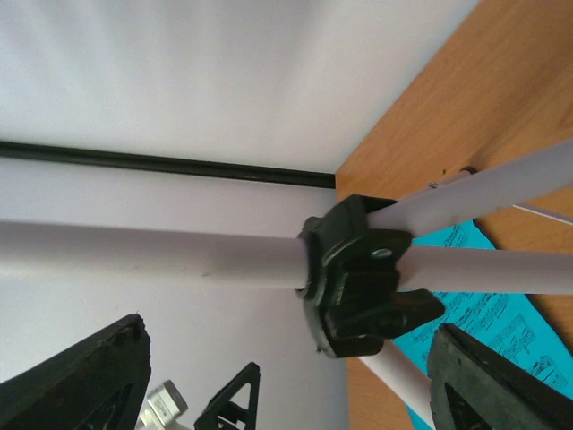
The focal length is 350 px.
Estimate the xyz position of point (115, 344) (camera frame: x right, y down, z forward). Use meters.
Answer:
(-0.038, 0.029, 0.078)

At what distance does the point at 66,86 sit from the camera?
0.560m

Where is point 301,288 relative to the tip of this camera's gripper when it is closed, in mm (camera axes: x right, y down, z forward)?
(4, -6, 30)

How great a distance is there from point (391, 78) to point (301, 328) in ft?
1.765

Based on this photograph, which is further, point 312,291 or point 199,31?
point 199,31

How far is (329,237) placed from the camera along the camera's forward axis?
116 millimetres

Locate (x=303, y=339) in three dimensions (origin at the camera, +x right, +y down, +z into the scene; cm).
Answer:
(3.9, 27.9, 77.2)

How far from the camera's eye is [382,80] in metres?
0.548

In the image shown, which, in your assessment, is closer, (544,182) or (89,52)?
(544,182)

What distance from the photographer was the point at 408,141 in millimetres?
534

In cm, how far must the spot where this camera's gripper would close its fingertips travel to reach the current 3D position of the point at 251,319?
70.0

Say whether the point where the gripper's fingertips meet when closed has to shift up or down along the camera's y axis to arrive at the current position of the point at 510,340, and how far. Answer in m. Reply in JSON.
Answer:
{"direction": "down", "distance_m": 0.089}

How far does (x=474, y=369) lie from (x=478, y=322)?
0.352 m

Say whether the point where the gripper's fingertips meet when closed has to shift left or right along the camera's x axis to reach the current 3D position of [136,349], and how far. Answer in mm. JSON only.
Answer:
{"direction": "left", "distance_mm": 40}

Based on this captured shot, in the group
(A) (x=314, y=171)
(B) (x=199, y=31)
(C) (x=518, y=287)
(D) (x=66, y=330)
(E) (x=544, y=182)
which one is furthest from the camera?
(A) (x=314, y=171)

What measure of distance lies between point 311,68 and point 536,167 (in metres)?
0.474

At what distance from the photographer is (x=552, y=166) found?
98mm

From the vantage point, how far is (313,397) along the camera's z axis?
73.8 centimetres

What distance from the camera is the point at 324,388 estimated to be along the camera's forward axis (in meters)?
0.748

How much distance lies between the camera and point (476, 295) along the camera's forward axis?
1.235ft

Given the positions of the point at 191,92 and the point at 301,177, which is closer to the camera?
the point at 191,92

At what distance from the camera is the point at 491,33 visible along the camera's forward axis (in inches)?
15.11

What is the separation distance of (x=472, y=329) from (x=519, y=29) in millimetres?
315

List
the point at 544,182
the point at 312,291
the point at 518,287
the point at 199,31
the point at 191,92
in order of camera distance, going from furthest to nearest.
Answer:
the point at 191,92 > the point at 199,31 > the point at 518,287 > the point at 312,291 > the point at 544,182

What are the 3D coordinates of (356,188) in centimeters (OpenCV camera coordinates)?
(14.2, -5.0, 70.4)

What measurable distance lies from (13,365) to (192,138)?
535mm

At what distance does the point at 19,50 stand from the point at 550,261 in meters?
0.643
